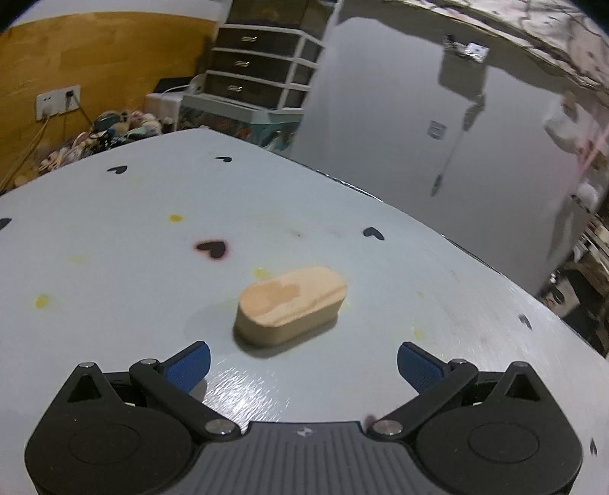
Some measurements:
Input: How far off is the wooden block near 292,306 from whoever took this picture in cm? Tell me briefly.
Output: 19.2 cm or so.
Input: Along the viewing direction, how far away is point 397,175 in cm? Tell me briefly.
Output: 91.0 cm.
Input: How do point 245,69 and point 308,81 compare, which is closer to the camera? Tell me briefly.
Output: Point 245,69, I think.
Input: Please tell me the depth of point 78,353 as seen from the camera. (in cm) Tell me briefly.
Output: 14.0 cm, roughly.
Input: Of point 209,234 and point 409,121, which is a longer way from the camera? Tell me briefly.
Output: The more distant is point 409,121.
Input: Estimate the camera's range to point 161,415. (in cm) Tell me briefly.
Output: 6.0 cm from the camera.
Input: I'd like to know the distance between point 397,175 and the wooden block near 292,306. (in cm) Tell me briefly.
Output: My estimate is 87.6 cm.
